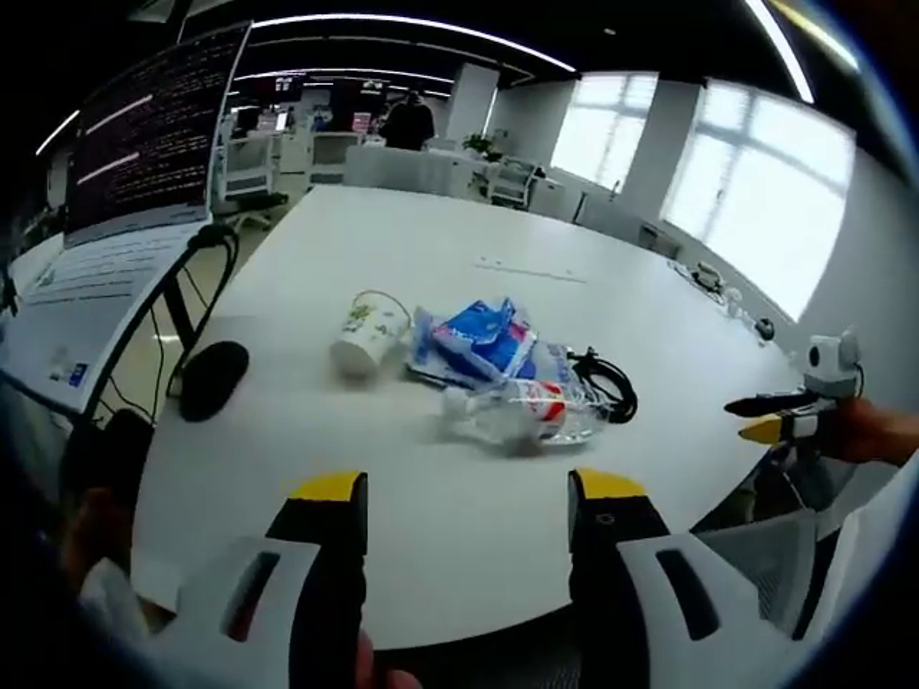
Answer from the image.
Operator: If the bottle at <519, 409> is going to bump into the black mouse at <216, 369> by moving sideways, it has to move which way in the picture, left or right?
Robot: left
Operator: In this frame rotated by 180 degrees, is the paper cup to the right or left of the black mouse?
Robot: left
Operator: In standard image pixel coordinates, would the check x(the bottle at <519, 409>) < x(the paper cup) pass?
Robot: no
